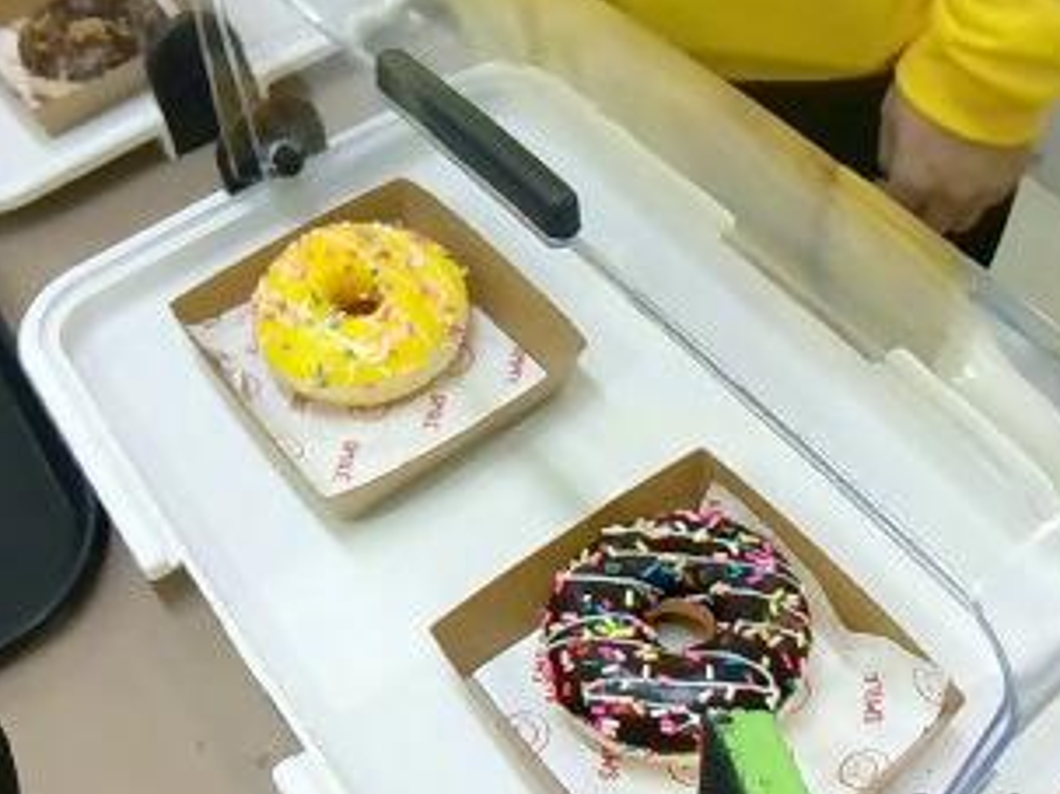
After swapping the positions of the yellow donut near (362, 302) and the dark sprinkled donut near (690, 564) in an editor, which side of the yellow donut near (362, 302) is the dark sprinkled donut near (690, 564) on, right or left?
left

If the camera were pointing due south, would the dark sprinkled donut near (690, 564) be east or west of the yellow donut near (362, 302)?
west

